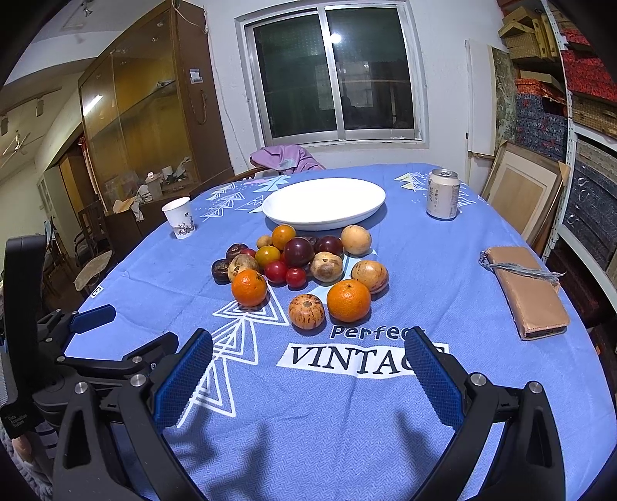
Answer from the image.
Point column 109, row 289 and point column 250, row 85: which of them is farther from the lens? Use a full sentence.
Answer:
Of the pair point column 109, row 289 and point column 250, row 85, the one farther out is point column 250, row 85.
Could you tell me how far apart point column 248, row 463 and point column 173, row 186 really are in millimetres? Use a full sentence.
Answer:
The real-world distance between point column 248, row 463 and point column 173, row 186 is approximately 1637 millimeters.
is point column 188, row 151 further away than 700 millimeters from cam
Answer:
Yes
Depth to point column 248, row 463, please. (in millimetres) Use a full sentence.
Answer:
Point column 248, row 463 has a depth from the camera of 136 millimeters.
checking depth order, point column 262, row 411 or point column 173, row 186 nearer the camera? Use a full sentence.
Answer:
Of point column 173, row 186 and point column 262, row 411, the one nearer the lens is point column 262, row 411.
